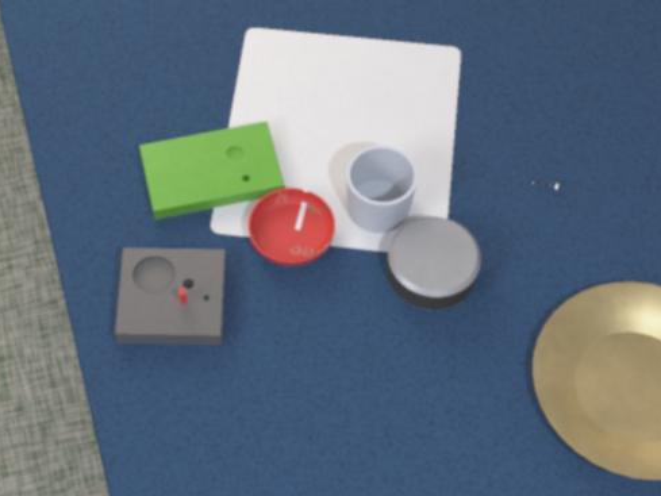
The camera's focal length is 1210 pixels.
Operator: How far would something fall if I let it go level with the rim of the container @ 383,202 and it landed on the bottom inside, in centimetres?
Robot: 5
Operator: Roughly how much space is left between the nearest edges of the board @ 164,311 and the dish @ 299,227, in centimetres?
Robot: 3
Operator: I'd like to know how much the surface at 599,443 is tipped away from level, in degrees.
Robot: 29
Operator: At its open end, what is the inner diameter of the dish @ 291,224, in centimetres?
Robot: 8
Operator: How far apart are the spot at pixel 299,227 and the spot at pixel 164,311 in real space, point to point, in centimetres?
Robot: 16
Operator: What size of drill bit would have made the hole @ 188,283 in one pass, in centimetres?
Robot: 1
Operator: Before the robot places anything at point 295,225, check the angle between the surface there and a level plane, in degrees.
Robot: 0
